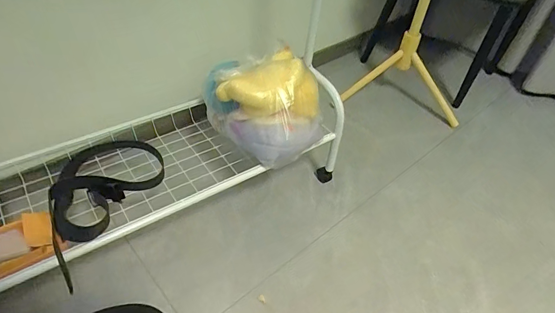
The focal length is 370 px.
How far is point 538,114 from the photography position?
1.400 m

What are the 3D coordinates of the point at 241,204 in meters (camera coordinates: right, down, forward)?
(-0.094, 0.125, 0.963)

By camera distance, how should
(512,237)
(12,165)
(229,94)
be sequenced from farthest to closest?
(512,237), (12,165), (229,94)

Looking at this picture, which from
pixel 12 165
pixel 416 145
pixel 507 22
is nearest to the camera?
pixel 12 165

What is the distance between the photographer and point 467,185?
3.802 ft

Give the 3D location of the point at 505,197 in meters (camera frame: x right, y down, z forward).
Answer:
(0.720, 0.130, 1.165)

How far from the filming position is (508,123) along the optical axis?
1389 millimetres

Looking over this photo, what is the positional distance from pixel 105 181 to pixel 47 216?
0.121 metres

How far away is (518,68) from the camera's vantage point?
1.579m

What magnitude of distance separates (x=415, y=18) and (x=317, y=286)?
0.861 m

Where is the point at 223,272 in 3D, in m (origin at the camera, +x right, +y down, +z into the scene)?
(-0.124, 0.267, 0.850)

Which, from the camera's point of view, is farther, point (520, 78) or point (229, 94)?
point (520, 78)

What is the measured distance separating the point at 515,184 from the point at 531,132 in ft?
0.938

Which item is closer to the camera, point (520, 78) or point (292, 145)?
point (292, 145)

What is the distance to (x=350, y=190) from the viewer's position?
1.021 m

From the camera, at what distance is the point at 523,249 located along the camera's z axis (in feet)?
3.181

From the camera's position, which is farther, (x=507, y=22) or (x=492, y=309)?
(x=507, y=22)

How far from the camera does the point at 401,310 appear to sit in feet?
2.620

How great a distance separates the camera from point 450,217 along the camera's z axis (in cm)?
101.0

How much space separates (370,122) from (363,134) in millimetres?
78

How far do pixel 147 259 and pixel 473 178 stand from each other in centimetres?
100.9

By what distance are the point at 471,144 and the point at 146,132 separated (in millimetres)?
1069

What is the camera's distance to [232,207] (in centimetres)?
96.0
